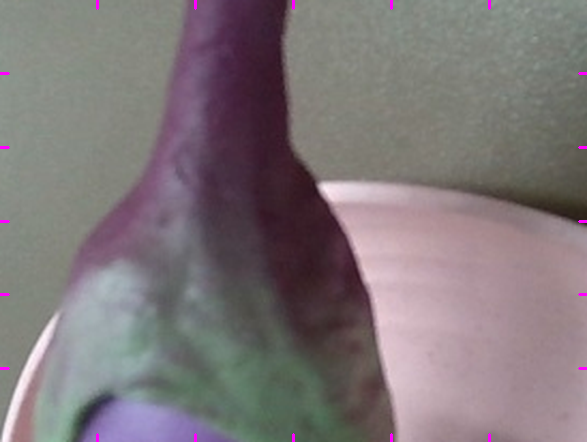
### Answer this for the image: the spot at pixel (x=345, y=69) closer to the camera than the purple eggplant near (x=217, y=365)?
No

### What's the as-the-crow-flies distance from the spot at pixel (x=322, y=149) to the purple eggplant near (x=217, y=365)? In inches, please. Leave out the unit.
3.0

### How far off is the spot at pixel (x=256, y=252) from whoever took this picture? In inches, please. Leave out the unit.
3.2

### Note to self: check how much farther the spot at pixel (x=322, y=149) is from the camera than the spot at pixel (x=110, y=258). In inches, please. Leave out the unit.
2.7

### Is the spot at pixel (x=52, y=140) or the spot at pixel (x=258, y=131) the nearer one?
spot at pixel (x=258, y=131)

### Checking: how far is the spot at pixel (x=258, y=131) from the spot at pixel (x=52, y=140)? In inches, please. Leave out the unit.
4.8

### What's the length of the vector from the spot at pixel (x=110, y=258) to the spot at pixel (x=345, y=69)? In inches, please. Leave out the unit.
2.9

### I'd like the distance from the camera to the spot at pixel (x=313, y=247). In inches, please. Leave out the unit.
3.4

